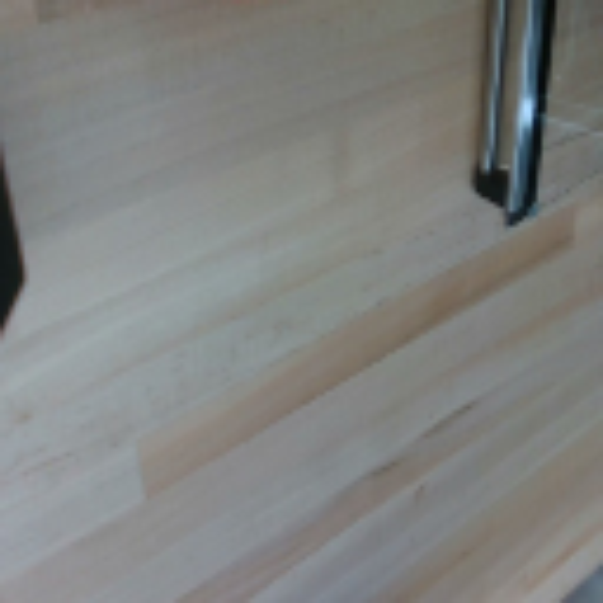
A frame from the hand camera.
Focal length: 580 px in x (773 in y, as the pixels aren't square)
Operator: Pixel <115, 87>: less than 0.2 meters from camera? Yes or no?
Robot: no
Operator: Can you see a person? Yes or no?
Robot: no
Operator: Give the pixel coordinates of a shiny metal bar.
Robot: <529, 105>
